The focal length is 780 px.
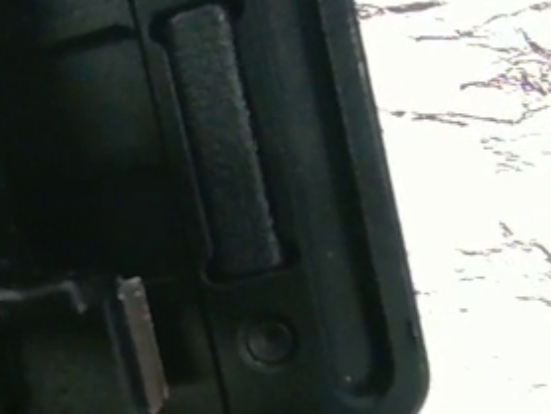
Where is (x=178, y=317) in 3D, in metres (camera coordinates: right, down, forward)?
(-0.009, 0.010, 0.069)

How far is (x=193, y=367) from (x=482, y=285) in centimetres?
12.5

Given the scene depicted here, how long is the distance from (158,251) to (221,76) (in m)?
0.02

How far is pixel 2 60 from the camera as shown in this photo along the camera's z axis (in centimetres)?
7.1

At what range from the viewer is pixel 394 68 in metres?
0.20

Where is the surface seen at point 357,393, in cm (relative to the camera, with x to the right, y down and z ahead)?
(0.8, 1.8, 7.5)

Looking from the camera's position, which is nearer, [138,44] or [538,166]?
[138,44]

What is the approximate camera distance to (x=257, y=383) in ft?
0.24

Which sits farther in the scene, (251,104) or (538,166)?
(538,166)

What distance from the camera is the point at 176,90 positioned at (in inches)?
2.80

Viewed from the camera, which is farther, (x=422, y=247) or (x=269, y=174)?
(x=422, y=247)

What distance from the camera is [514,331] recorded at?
0.18 metres

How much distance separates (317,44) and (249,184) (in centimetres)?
1.4

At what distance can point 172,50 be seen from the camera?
0.233 ft

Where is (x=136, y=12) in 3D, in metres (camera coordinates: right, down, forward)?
(-0.012, -0.017, 0.071)

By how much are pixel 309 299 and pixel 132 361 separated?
2.2 centimetres

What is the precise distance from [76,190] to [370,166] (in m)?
0.03

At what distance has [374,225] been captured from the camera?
0.245 feet

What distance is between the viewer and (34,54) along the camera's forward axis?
0.233 feet

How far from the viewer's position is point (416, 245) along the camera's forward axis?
18.5 cm
